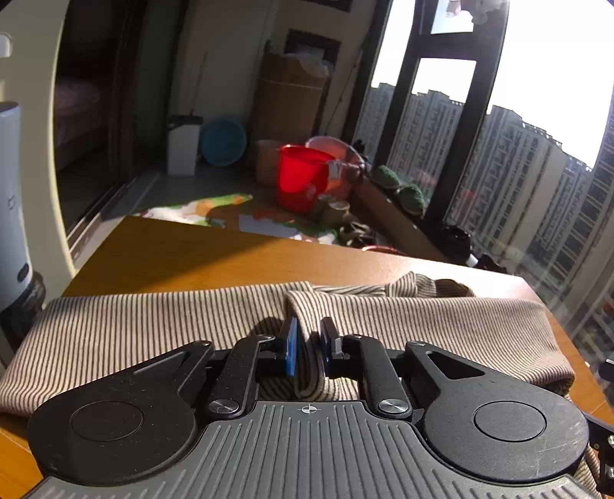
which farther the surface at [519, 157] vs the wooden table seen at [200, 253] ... surface at [519, 157]
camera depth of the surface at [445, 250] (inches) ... 45.8
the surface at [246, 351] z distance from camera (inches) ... 3.5
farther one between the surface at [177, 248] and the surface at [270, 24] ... surface at [270, 24]
